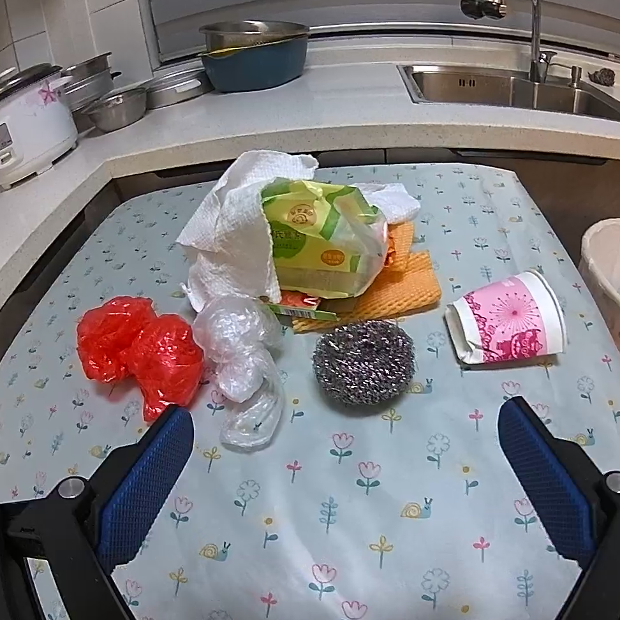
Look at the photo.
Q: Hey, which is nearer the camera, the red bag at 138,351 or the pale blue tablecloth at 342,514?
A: The closer one is the pale blue tablecloth.
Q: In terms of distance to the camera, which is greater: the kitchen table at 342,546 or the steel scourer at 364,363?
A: Probably the steel scourer.
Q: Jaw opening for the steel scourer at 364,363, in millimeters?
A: Somewhere near 73 millimeters.
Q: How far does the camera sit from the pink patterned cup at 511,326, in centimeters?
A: It's roughly 29.0 centimeters from the lens.
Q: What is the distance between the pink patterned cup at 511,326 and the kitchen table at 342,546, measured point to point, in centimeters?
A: 20.5 centimeters
